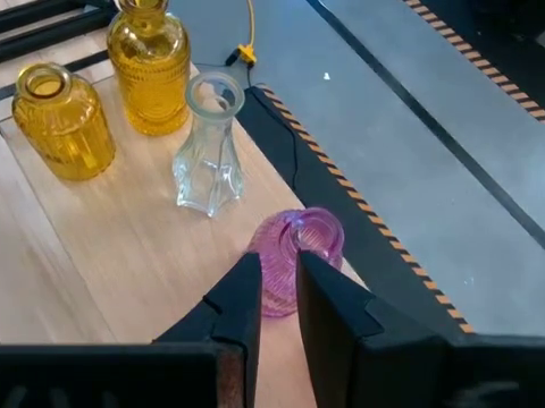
If the pink ribbed vase seen at (307, 230) and the yellow vase seen at (59, 118) were packed into a tray keeping their left-to-right order from the photo, which end would the pink ribbed vase seen at (307, 230) go in, left or right?
Answer: Right.
If we cropped this photo down to only its left half, would the yellow vase seen at (59, 118) still be in it?
Answer: Yes.
